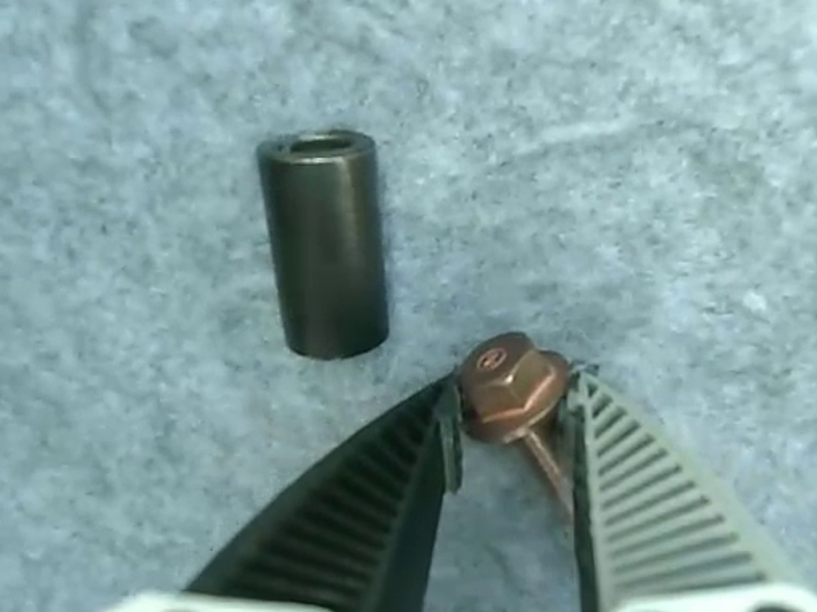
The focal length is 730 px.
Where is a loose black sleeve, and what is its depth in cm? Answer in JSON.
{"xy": [323, 242], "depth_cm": 11.0}
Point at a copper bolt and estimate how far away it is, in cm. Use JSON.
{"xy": [510, 384], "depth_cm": 11.5}
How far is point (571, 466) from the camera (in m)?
0.116
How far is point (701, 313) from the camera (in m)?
0.127
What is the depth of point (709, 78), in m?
0.110
